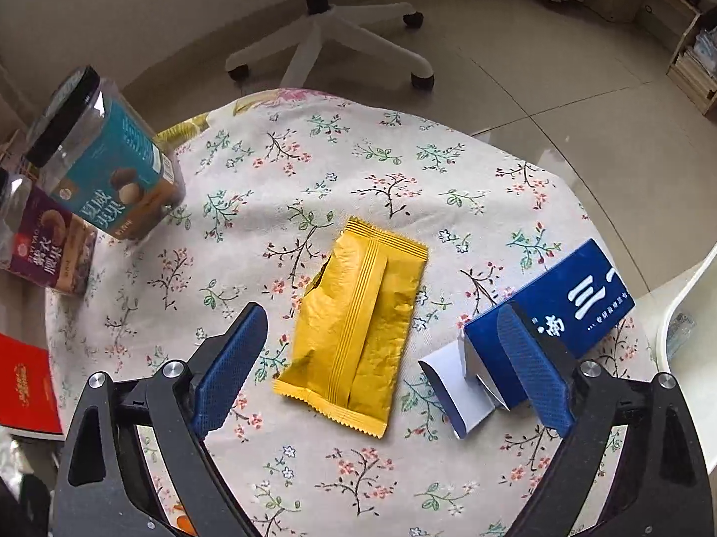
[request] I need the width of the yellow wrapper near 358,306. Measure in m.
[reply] Approximately 0.069 metres.
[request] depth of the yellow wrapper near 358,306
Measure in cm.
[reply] Roughly 17.8 centimetres.
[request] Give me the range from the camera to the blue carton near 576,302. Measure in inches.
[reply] About 5.8 inches from the camera.
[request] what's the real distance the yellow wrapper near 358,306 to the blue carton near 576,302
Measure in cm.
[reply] That's roughly 12.9 centimetres.
